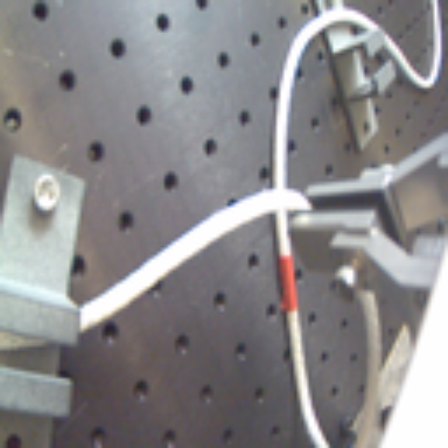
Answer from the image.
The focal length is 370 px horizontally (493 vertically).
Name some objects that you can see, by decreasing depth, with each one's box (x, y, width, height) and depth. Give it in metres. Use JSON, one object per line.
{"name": "gray metal bracket", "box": [315, 0, 81, 150], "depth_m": 0.220}
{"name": "gray metal bracket", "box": [0, 158, 84, 290], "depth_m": 0.123}
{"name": "metal screw", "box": [35, 175, 25, 39], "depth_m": 0.122}

